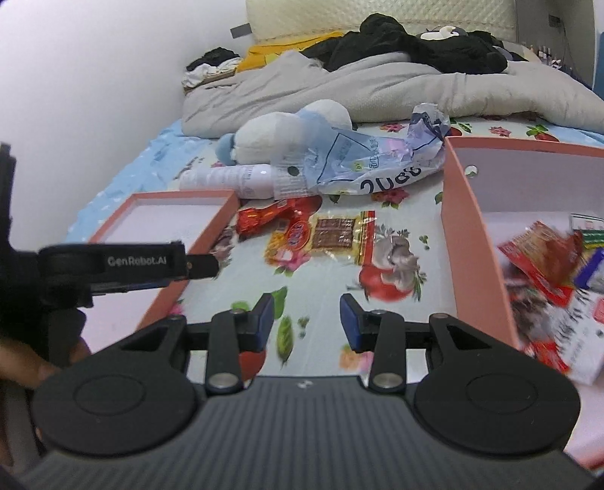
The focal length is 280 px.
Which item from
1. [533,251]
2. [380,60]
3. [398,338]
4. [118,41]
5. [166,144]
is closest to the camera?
[398,338]

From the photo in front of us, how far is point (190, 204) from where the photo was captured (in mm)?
522

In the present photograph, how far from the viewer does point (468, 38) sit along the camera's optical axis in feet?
2.274

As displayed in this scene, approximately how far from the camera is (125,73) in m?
1.194

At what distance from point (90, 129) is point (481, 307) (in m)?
1.652

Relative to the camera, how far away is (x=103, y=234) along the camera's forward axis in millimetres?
509

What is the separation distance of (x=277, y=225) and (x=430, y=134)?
27.5 cm

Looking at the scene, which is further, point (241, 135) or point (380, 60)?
point (380, 60)

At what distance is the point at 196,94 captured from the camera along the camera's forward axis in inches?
40.81

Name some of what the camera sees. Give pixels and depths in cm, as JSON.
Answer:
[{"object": "pink box", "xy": [476, 249], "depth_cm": 19.9}, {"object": "red foil packet", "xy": [272, 217], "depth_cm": 41.6}]

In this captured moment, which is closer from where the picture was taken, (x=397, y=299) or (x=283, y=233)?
(x=397, y=299)

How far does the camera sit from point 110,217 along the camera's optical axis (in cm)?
52.6

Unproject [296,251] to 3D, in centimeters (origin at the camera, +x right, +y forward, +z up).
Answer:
(-1.3, 37.7, -2.5)

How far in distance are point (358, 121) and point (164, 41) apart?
5.644 feet

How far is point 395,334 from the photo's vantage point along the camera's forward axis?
0.256 feet

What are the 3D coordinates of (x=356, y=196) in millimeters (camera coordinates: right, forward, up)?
(80, 431, 58)

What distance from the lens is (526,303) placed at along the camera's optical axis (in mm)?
199

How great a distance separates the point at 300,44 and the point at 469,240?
1.757 m
